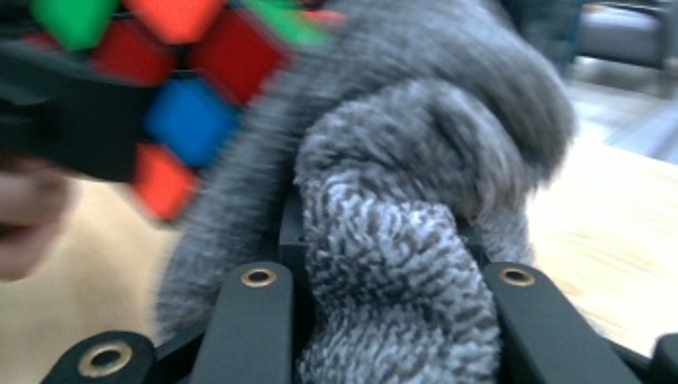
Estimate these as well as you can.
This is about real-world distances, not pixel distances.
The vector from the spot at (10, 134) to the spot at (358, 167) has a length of 0.074 meters.
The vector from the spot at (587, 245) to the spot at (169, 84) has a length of 0.302 meters.
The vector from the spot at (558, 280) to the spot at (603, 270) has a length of 0.035 meters.
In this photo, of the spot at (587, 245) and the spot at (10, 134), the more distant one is the spot at (587, 245).
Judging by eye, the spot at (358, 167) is 0.073 meters from the camera.
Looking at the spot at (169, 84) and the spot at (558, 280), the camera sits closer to the spot at (169, 84).
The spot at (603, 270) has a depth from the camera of 0.275 meters.
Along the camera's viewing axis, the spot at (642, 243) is 0.300 meters out.
